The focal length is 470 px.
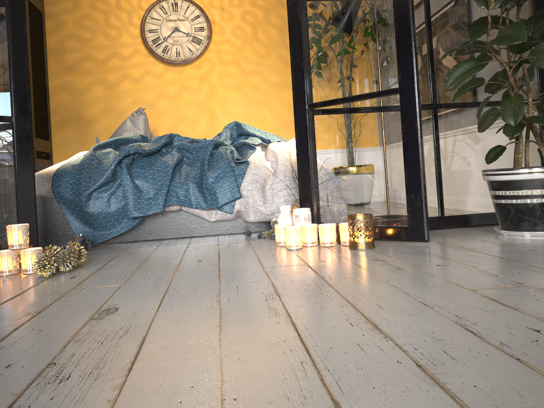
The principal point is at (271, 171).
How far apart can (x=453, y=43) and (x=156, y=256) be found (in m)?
1.84

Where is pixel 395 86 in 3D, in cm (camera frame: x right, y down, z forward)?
(53, -37, 204)

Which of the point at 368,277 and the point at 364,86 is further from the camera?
the point at 364,86

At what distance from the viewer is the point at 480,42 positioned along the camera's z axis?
231 cm

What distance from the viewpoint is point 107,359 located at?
2.83 feet

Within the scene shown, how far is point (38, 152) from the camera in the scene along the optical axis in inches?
172

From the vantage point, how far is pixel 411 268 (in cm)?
151

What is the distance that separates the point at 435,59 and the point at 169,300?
6.17 feet

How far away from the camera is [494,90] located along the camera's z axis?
2.25m

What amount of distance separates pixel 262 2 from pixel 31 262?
3968 millimetres

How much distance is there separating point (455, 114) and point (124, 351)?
82.3 inches

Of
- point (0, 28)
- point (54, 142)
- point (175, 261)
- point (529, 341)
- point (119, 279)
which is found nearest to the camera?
point (529, 341)

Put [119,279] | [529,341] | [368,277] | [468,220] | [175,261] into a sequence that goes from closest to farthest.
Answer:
[529,341], [368,277], [119,279], [175,261], [468,220]

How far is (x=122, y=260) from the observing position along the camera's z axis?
2052 millimetres

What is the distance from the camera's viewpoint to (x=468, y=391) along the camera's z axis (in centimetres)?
65

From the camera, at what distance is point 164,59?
487cm

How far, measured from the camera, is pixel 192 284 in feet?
4.81

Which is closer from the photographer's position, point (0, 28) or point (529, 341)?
point (529, 341)

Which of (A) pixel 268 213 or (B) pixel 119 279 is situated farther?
(A) pixel 268 213

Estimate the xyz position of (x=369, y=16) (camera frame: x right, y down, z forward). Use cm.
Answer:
(44, -70, 210)

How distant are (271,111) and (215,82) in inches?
26.5

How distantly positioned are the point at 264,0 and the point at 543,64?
12.1 feet

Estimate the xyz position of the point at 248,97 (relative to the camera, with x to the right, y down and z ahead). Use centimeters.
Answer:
(-25, -79, 500)
